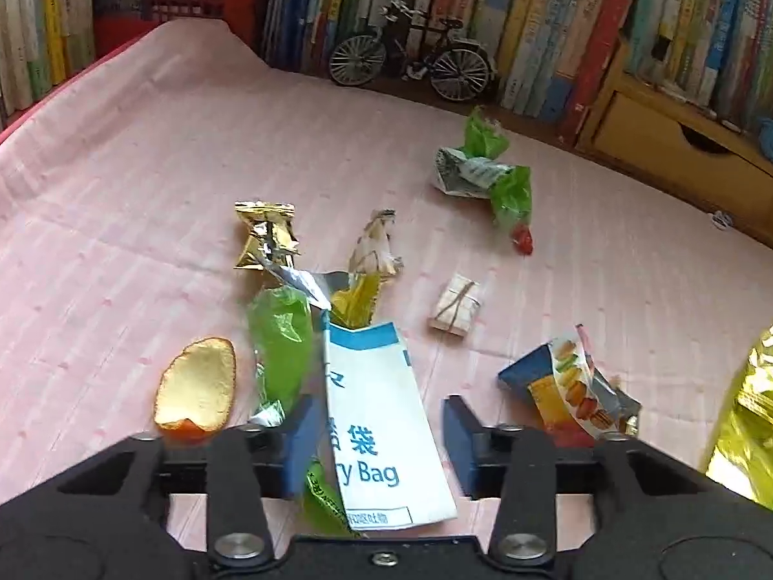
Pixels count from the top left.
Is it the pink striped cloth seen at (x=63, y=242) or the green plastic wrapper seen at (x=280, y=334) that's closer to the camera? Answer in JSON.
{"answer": "green plastic wrapper"}
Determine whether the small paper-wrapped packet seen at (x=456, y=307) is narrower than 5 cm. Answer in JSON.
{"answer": true}
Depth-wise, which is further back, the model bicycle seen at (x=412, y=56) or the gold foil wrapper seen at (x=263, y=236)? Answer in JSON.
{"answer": "model bicycle"}
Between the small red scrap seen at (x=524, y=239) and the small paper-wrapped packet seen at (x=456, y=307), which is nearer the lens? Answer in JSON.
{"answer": "small paper-wrapped packet"}
